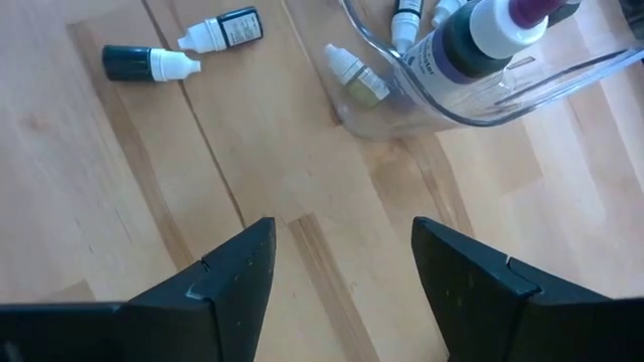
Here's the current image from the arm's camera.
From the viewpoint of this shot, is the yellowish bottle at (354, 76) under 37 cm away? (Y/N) Y
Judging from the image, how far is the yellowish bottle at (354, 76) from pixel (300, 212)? Roughly 0.090 m
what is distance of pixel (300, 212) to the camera Roughly 0.208 m
